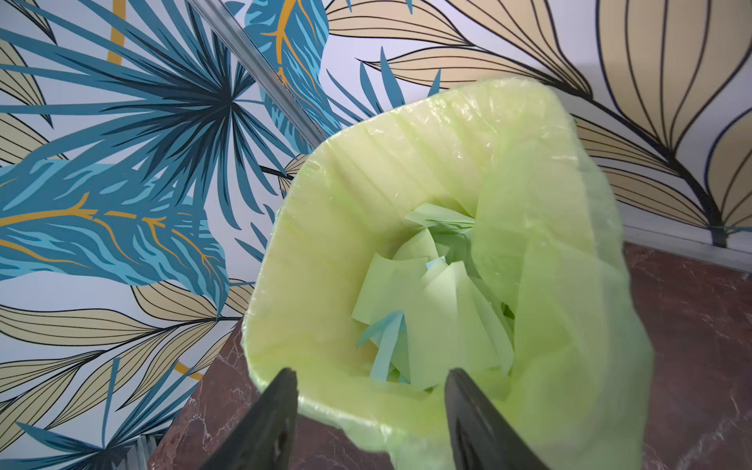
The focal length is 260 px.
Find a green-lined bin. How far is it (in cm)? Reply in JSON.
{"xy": [407, 123], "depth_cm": 22.5}
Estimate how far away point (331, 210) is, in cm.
26.8
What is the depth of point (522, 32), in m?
0.240
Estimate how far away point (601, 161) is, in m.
0.296
